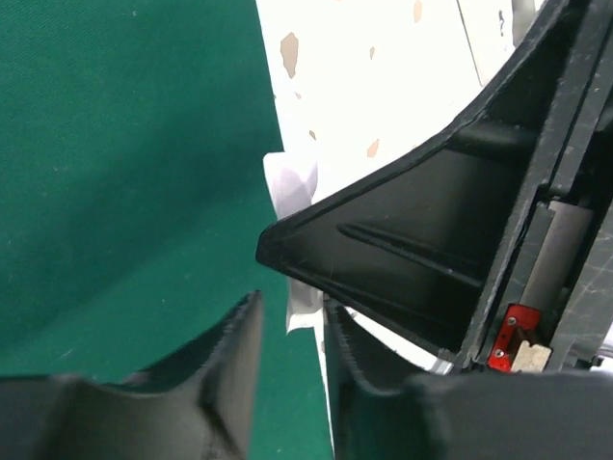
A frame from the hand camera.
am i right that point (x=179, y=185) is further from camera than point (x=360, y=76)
No
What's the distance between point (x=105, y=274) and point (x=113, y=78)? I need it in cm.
Approximately 8.4cm
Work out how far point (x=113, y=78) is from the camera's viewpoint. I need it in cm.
Approximately 15.6cm
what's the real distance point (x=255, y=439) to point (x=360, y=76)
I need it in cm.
Approximately 23.9cm
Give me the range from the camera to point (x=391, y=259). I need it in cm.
Approximately 11.8cm
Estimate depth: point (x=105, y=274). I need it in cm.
Approximately 16.8cm
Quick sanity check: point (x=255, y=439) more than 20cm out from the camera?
No
